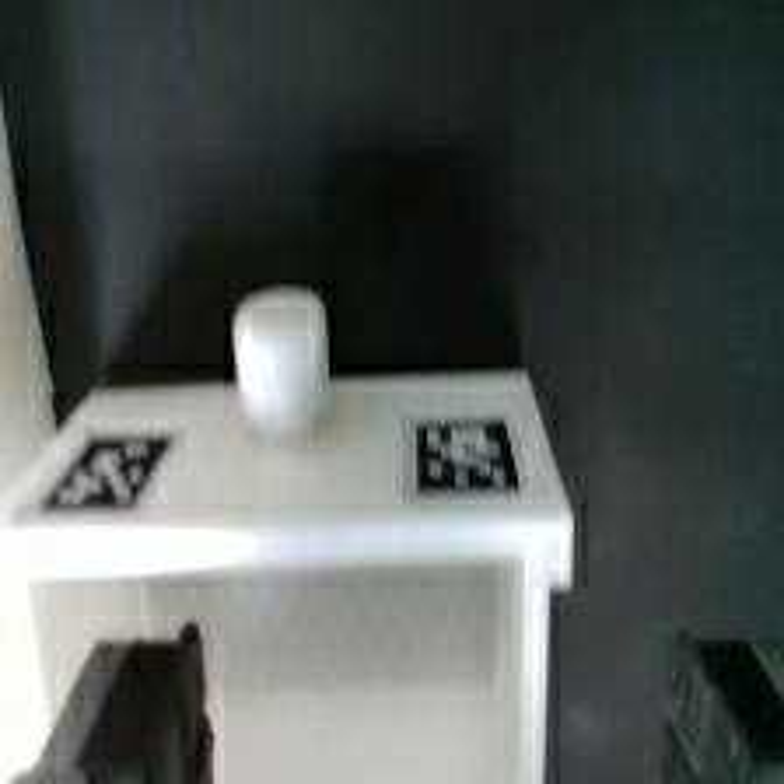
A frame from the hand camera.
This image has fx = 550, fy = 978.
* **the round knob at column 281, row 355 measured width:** 1.9 cm
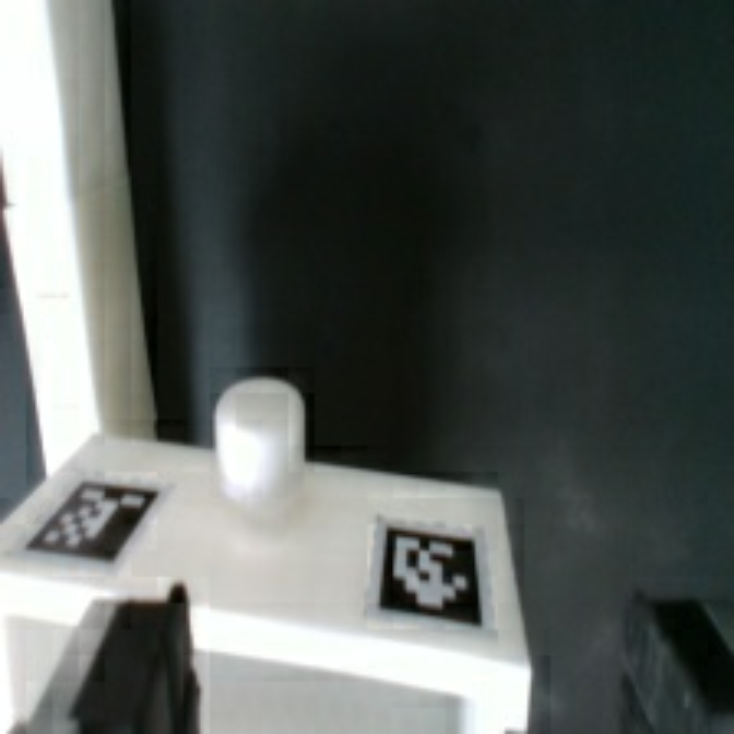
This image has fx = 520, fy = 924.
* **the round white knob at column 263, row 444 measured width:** 1.7 cm
